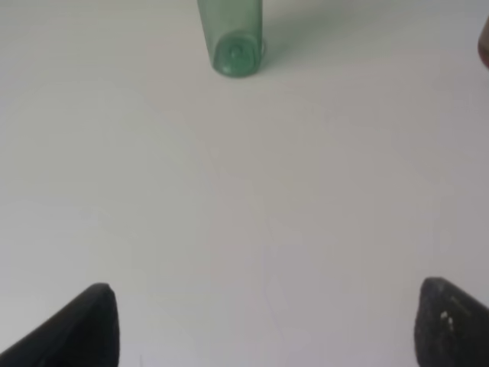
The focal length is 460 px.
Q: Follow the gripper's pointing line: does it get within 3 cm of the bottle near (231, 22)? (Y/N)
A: N.
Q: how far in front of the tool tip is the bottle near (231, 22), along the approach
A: Roughly 36.0 cm.
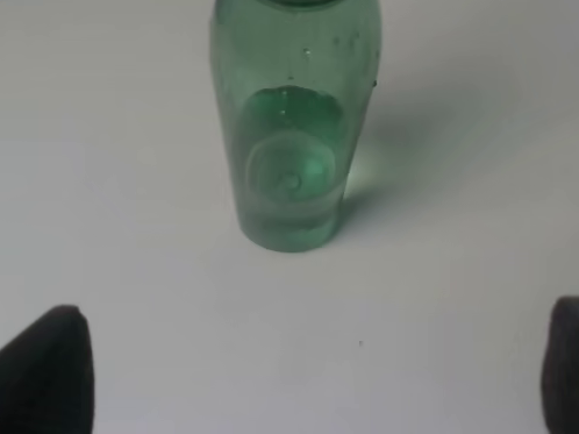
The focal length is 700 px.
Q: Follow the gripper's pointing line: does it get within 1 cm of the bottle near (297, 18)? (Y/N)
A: N.
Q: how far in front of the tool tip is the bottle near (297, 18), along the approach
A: Roughly 12.3 cm.
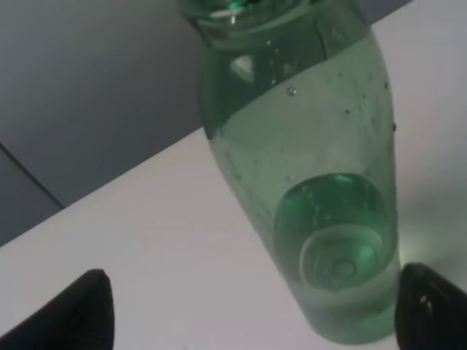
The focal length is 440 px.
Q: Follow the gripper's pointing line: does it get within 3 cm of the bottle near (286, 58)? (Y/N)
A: N.
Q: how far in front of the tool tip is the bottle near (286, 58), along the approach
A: Roughly 2.3 cm.
